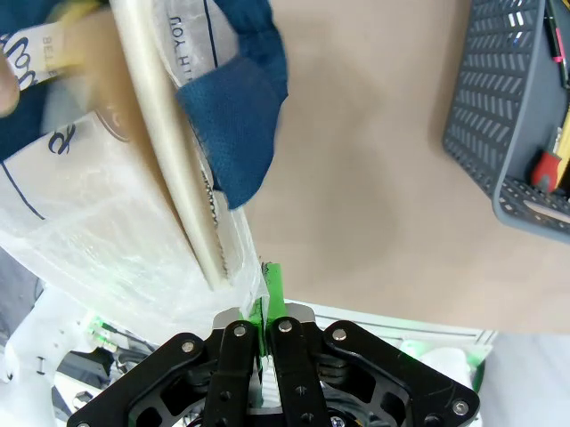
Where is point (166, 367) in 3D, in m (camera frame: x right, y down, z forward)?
(-0.037, 0.046, 0.089)

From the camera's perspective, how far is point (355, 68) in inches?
11.07

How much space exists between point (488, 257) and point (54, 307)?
780mm

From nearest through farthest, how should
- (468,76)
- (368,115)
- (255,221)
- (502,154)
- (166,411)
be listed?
(166,411), (502,154), (468,76), (368,115), (255,221)

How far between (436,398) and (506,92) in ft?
0.653

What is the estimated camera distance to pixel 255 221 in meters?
0.361

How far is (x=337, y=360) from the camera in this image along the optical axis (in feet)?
0.319

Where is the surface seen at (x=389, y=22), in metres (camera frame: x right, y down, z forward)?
(0.100, -0.189, 0.257)

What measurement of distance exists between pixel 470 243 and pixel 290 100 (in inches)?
10.53

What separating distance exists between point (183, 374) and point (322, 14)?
0.305m

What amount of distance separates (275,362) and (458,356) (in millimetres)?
673

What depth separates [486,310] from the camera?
0.389 m

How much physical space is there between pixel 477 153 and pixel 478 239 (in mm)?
178

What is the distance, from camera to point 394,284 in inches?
15.00

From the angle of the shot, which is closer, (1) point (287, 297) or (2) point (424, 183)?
(2) point (424, 183)

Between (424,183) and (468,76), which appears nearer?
(468,76)

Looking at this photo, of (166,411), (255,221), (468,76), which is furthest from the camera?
(255,221)

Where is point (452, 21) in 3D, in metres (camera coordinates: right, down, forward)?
(0.166, -0.196, 0.245)

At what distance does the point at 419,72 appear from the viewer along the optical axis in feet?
0.900

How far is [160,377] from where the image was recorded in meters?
0.085

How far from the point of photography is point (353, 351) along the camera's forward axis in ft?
0.307

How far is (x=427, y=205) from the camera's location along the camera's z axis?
1.093 ft

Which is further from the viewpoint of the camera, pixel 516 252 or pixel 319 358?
pixel 516 252
